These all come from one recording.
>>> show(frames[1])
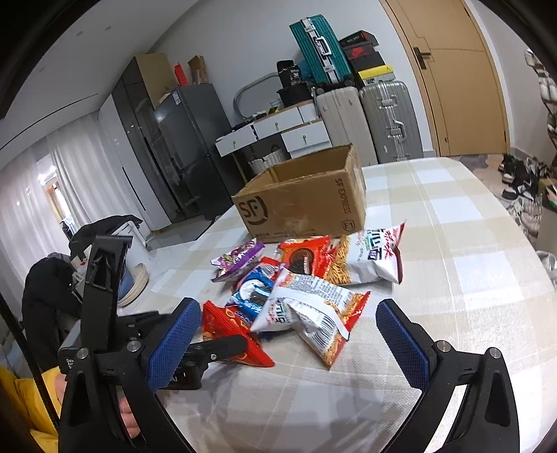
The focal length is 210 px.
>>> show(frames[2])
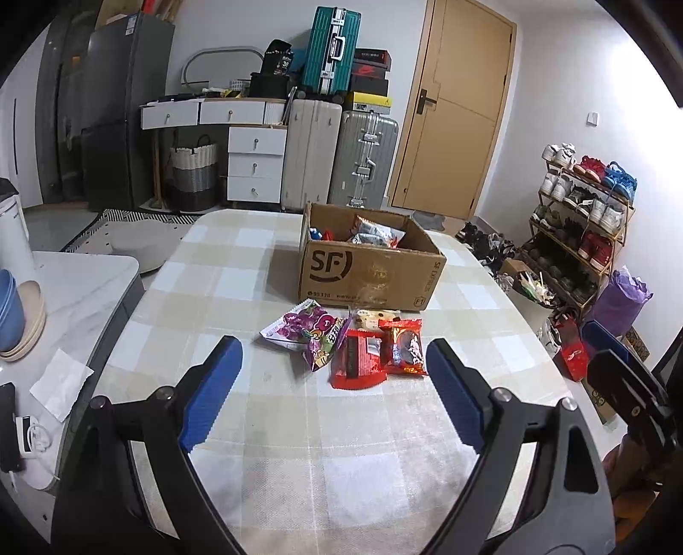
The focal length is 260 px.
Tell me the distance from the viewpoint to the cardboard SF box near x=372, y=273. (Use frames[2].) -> 36.2 cm
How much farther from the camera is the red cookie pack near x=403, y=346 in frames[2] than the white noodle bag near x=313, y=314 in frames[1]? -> 14.8 cm
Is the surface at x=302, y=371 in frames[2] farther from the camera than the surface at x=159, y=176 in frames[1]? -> no
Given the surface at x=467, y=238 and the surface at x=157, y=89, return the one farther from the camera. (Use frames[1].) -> the surface at x=157, y=89
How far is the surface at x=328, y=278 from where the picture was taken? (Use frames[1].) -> 22.8 cm
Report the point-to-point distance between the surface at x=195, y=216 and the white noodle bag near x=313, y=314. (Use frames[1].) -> 259.3 cm
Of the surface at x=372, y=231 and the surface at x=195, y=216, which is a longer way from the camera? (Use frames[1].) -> the surface at x=195, y=216
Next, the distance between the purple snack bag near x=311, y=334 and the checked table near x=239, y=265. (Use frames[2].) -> 21.9 cm
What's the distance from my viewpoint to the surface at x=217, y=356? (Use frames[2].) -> 9.4 cm
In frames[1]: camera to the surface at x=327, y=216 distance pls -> 29.5 cm
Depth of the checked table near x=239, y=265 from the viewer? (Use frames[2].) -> 44.6 cm
